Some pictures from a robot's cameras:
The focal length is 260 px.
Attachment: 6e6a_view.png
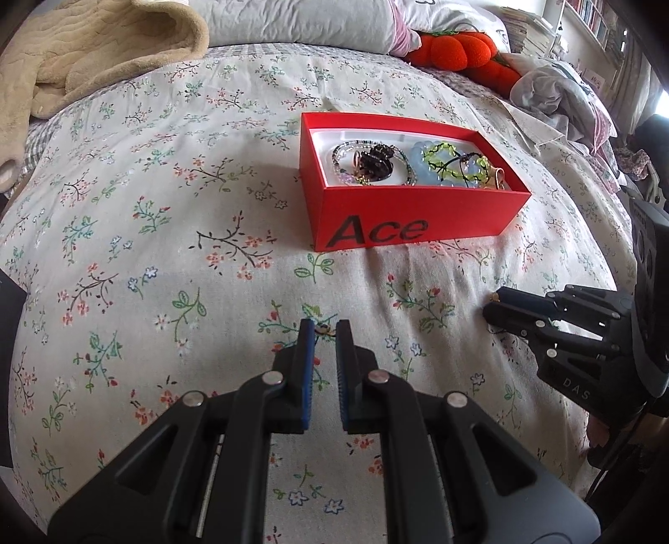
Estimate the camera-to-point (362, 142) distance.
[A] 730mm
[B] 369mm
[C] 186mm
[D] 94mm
C
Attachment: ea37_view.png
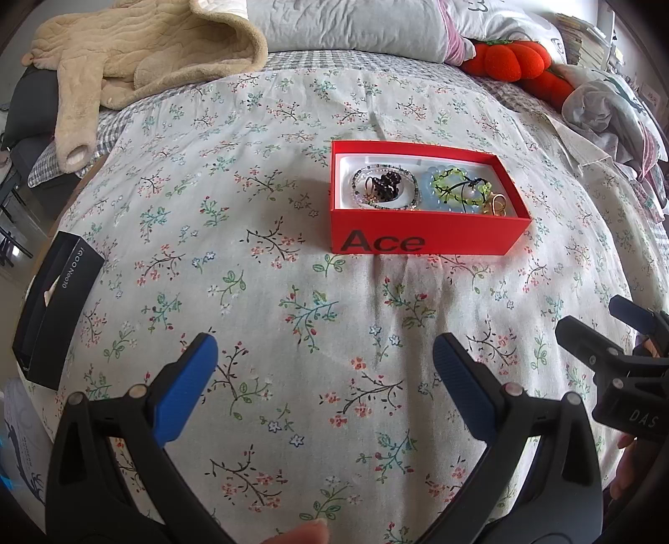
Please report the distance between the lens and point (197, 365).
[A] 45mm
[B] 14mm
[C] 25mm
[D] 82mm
D
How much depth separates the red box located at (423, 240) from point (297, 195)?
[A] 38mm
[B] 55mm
B
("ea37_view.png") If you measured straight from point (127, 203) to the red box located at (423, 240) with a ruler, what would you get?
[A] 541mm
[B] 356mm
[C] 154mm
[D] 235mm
B
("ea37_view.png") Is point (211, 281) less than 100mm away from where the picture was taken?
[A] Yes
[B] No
B
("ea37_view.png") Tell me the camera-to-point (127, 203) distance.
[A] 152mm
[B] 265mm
B
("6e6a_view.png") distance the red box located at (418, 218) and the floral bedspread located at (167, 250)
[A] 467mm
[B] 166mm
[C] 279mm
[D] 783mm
B
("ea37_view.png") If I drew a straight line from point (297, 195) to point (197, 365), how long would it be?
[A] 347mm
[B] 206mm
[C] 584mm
B
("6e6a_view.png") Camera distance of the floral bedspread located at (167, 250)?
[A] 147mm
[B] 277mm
A
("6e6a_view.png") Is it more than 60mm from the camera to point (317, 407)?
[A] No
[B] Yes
B
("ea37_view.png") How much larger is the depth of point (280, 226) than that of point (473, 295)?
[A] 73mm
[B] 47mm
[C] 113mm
B
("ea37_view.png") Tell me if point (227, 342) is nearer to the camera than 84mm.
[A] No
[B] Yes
A
